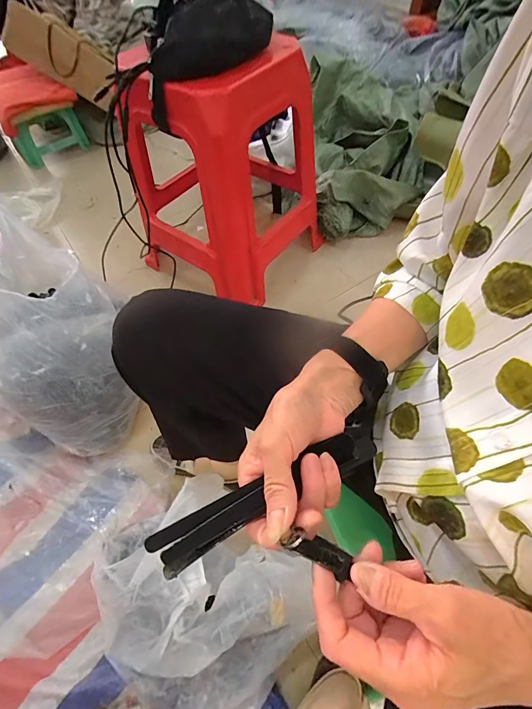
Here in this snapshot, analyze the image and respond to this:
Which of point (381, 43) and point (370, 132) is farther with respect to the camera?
point (381, 43)

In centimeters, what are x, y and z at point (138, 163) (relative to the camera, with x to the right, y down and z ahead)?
(-28.9, -43.2, 82.1)

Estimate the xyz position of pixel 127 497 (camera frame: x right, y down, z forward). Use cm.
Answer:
(-26.9, 27.9, 70.9)

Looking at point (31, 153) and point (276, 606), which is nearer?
point (276, 606)

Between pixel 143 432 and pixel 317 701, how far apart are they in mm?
545

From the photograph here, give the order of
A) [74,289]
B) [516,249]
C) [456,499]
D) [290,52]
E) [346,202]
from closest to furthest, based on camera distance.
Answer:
1. [516,249]
2. [456,499]
3. [74,289]
4. [290,52]
5. [346,202]

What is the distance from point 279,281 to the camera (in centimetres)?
99.0

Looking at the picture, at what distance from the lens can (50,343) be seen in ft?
1.866

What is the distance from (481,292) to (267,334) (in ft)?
0.739

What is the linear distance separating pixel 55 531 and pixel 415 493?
0.670 meters

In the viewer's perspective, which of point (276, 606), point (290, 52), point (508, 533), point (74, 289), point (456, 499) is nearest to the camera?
point (508, 533)

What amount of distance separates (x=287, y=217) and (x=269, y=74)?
0.991ft

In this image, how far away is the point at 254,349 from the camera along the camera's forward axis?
41.2 centimetres

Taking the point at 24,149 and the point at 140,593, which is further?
the point at 24,149

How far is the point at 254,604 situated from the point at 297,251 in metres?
0.861

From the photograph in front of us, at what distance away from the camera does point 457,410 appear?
0.863 feet

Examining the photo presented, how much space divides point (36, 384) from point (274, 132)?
103.3cm

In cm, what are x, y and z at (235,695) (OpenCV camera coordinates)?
(-4.1, 46.2, 49.2)

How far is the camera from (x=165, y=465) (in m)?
0.688

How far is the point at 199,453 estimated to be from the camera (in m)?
0.582

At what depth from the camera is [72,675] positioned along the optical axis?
56.1 cm

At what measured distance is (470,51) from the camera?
4.031 ft

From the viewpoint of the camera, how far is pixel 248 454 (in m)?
0.270
